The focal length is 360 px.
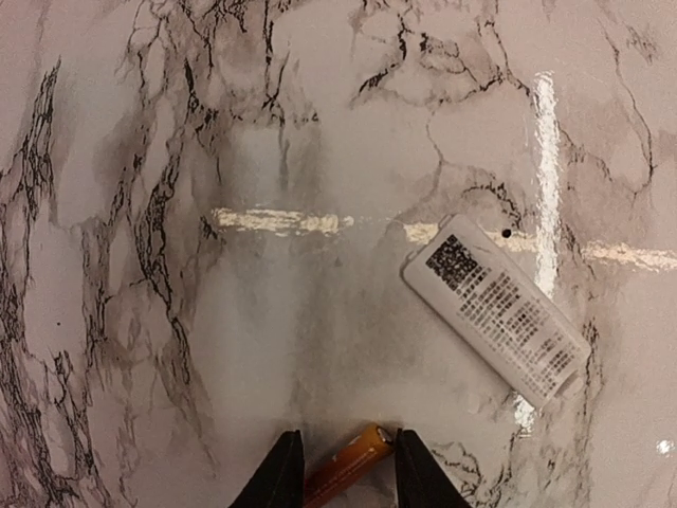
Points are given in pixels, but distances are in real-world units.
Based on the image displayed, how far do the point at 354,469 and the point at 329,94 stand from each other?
10.6cm

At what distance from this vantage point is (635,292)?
0.289 ft

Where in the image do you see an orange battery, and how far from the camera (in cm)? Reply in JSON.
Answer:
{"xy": [349, 459], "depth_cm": 8.9}

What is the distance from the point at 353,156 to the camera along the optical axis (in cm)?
9.4

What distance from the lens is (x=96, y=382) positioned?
10.3 cm

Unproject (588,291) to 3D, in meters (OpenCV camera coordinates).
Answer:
(0.073, 0.009, 0.090)

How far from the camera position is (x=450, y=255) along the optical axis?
0.301 ft

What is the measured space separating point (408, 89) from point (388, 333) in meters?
0.07

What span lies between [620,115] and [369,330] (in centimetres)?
10.8

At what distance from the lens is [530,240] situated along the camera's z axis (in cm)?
9.1

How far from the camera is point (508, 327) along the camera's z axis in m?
0.09

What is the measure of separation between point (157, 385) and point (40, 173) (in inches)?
3.82

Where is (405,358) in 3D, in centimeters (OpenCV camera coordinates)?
(1.7, 2.6, 9.5)

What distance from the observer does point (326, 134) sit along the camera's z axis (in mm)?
95

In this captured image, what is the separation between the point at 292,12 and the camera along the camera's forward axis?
9.5cm
